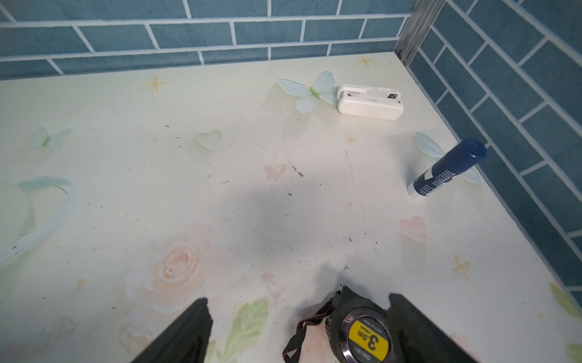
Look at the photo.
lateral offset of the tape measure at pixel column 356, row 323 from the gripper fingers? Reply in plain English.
Something like 54 mm to the right.
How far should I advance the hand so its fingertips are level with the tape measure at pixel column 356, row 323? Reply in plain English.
The tape measure at pixel column 356, row 323: 49 mm.
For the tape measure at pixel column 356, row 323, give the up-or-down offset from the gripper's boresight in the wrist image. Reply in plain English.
That's 91 mm down, gripper frame.
